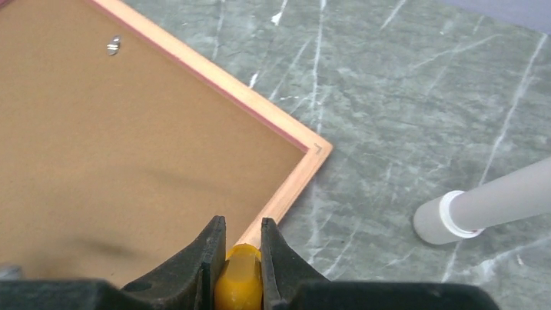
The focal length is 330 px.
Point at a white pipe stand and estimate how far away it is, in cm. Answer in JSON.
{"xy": [535, 191], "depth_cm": 16.3}
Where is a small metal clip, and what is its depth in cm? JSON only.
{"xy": [114, 46], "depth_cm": 30.0}
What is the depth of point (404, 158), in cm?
29.3
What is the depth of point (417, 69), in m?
0.327
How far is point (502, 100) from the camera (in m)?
0.322
